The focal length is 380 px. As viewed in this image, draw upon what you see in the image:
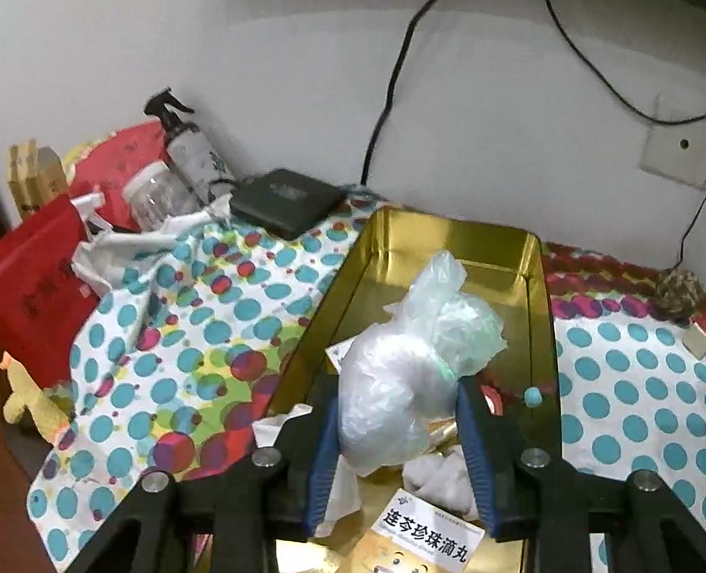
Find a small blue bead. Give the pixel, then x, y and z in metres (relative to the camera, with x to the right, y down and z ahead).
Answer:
(531, 396), at (0.095, 0.060, 0.182)

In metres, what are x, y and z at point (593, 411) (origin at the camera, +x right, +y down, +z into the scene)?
(0.177, 0.096, 0.231)

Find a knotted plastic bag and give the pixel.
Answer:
(406, 382)

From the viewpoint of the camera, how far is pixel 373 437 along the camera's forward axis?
101 mm

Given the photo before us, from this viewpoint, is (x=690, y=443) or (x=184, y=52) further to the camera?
(x=184, y=52)

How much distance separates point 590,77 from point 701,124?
134mm

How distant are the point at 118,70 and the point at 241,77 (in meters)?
0.29

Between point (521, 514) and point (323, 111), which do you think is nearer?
point (521, 514)

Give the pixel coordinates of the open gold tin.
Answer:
(537, 302)

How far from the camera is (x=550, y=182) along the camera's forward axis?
362 mm

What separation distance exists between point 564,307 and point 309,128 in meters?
0.36

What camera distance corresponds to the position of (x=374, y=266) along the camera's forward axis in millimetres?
362

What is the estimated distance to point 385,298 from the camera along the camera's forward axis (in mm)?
332

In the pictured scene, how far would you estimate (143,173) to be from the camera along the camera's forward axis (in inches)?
15.52

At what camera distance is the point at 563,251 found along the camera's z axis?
0.38 metres

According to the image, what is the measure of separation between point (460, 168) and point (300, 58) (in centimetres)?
23.1

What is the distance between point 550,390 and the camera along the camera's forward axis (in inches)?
7.80

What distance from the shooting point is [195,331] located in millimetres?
310

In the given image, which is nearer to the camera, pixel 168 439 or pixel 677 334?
pixel 168 439

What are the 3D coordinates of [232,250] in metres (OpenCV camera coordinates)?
(-0.129, -0.038, 0.392)
